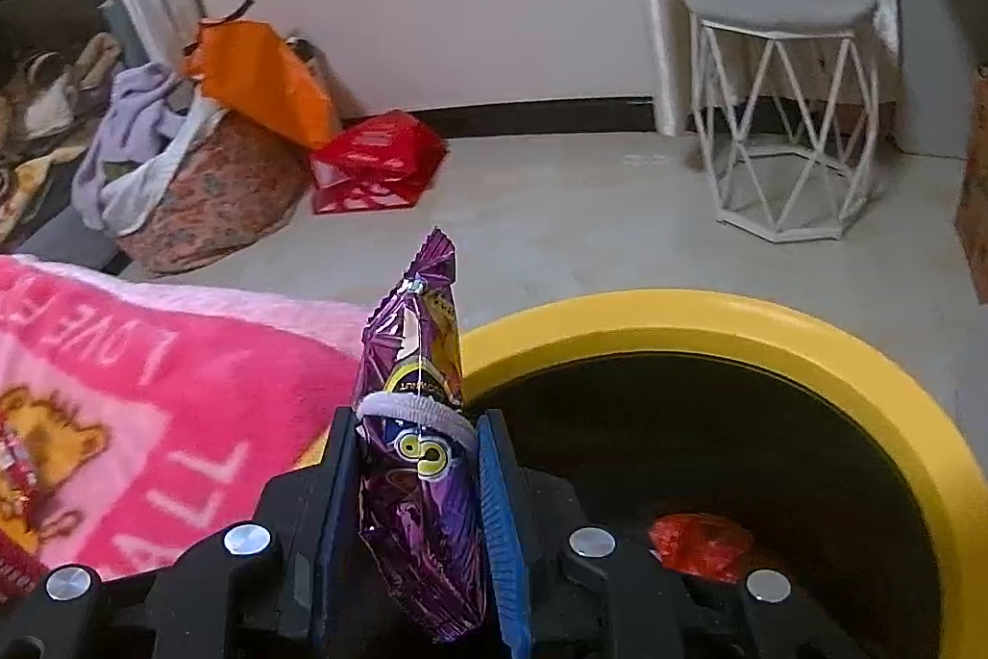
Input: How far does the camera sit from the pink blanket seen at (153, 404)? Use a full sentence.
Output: In camera coordinates, the pink blanket seen at (153, 404) has a depth of 33.4 centimetres.
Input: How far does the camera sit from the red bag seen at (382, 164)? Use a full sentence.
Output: In camera coordinates, the red bag seen at (382, 164) has a depth of 147.2 centimetres.
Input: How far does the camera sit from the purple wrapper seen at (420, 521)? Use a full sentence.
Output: In camera coordinates, the purple wrapper seen at (420, 521) has a depth of 10.6 centimetres.
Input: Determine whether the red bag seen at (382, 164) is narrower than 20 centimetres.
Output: No.
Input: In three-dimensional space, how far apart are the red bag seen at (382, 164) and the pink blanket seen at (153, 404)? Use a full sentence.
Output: Taking depth into account, the red bag seen at (382, 164) and the pink blanket seen at (153, 404) are 120.0 centimetres apart.
